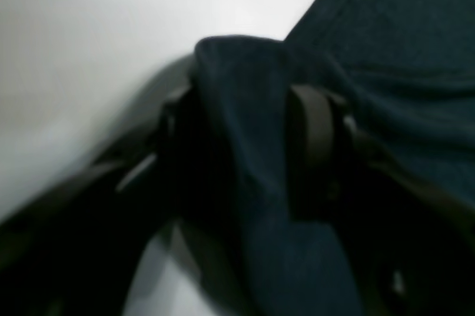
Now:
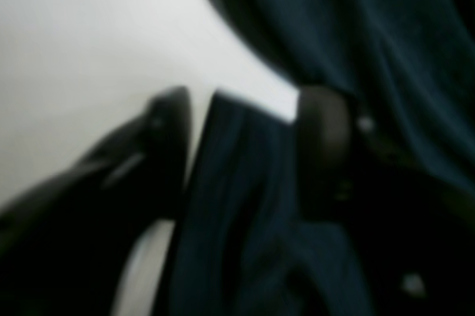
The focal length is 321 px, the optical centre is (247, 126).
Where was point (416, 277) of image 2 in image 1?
on the gripper
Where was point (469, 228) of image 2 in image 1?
on the gripper
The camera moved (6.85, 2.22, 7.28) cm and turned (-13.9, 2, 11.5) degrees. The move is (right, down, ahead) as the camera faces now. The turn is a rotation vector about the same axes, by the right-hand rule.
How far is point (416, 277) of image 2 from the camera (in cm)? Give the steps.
Same point in image 1: it moves with the camera, so can't triangulate
Estimated depth ≈ 6.7 cm
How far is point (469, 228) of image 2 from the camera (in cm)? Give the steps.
Same point in image 1: it moves with the camera, so can't triangulate
Estimated depth ≈ 5.8 cm
